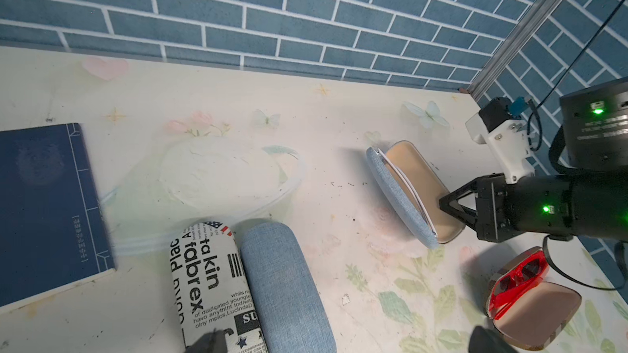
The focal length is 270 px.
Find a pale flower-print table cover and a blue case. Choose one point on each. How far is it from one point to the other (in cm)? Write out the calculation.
Pale flower-print table cover: at (81, 347), depth ≈ 22.2 cm
Blue case: at (296, 327), depth ≈ 24.9 cm
Gap in the image plane ≈ 17.4 cm
Depth gap = 24.9 - 22.2 = 2.7 cm
Distance = √(gap in the image plane² + depth gap²) = √(17.4² + 2.7²) = 17.6 cm
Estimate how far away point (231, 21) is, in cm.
44.2
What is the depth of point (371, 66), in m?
0.61
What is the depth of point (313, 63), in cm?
55.1
